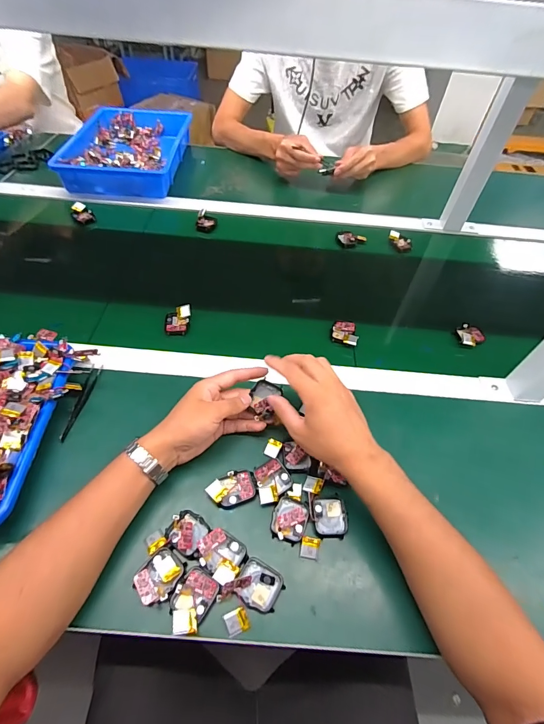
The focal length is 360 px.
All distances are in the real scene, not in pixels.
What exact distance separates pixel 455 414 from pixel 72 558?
1.559 ft

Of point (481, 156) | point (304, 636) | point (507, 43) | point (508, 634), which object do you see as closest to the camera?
point (507, 43)

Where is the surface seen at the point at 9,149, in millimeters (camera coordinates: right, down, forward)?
(-609, -494, 841)

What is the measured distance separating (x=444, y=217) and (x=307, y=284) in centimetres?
48.0

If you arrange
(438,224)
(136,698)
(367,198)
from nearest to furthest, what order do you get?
(136,698)
(438,224)
(367,198)

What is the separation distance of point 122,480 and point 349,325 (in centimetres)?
39.8

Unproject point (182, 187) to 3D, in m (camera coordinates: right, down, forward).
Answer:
(-0.248, -0.484, 1.004)

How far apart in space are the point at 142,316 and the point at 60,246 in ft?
3.001

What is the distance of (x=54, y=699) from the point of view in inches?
32.46

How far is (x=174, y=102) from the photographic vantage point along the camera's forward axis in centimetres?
207.3

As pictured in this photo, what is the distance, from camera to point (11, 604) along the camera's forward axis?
0.296 m

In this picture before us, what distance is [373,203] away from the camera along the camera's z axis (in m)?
1.076

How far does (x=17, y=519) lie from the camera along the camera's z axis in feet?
1.324

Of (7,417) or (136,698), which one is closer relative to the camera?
(7,417)

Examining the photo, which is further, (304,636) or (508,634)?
(304,636)

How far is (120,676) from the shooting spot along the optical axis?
48.9 centimetres

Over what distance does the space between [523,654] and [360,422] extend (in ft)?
0.719

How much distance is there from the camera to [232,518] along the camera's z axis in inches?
16.25

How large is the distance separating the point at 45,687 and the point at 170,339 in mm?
894

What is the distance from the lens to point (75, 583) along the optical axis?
13.06 inches

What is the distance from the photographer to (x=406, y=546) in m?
0.339

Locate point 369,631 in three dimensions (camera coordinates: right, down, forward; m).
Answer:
(0.096, 0.264, 0.354)

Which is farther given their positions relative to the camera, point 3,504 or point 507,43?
point 3,504
